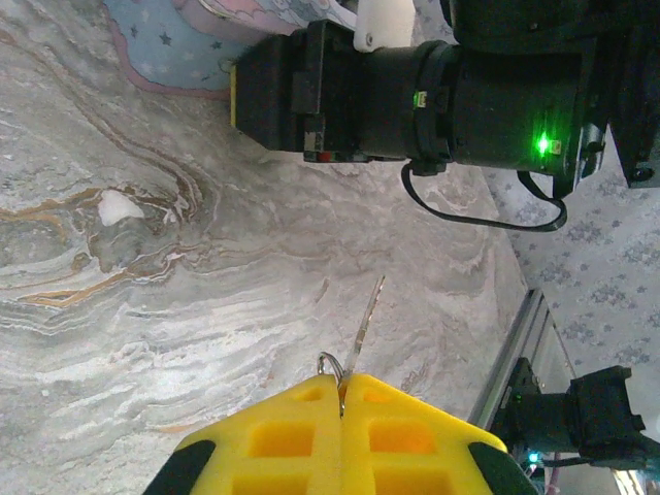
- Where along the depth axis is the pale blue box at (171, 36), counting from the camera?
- 20.3 cm
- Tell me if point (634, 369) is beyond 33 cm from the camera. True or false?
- true
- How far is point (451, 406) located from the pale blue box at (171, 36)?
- 37.7 cm
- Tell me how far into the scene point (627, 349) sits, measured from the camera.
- 68.1 cm
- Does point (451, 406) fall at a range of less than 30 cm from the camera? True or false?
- false
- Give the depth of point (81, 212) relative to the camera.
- 19.0 cm
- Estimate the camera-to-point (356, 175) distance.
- 37.6 cm
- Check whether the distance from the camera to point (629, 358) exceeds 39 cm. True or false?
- true
